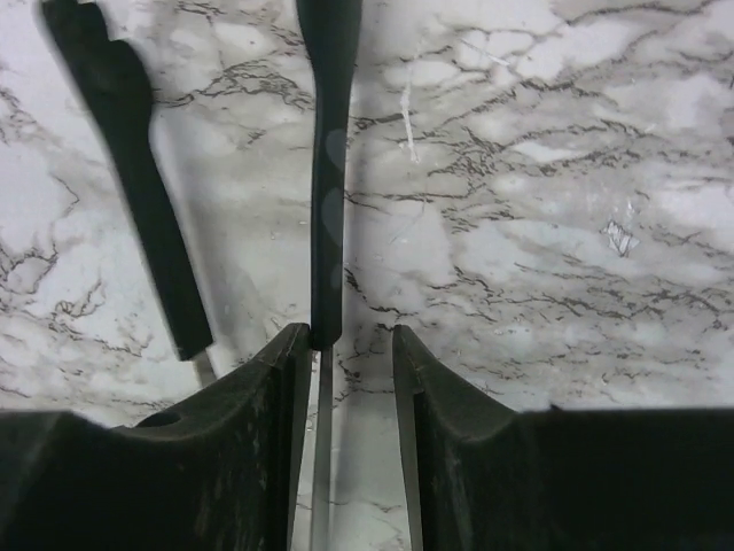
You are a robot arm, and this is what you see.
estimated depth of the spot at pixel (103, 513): 4.2 centimetres.
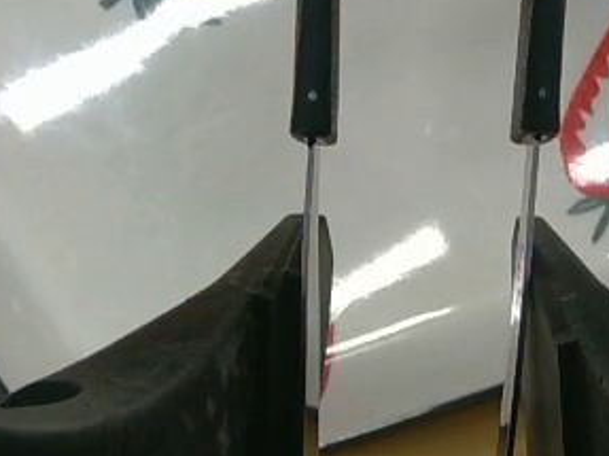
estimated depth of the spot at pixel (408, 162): 23.3 centimetres.
